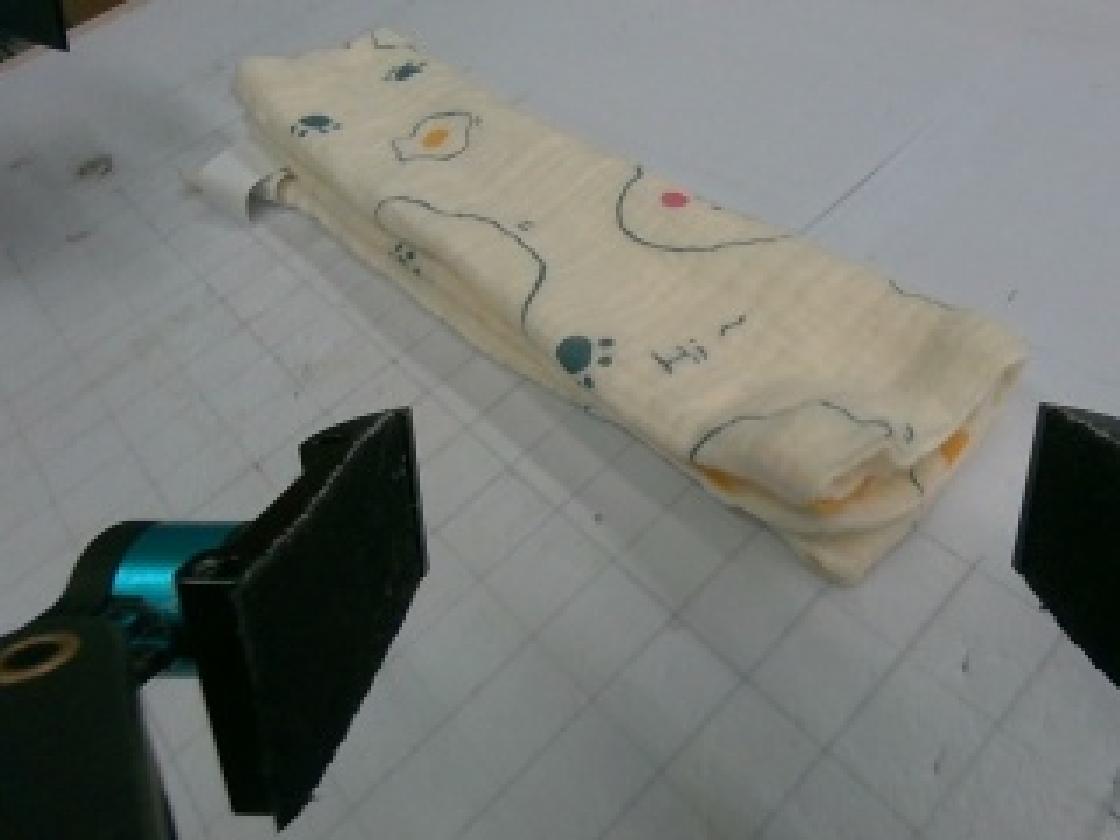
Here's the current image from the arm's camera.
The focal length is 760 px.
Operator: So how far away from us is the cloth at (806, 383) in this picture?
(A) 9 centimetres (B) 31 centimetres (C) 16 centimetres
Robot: (C) 16 centimetres
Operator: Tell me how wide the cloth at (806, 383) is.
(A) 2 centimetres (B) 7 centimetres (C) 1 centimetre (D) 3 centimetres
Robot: (B) 7 centimetres
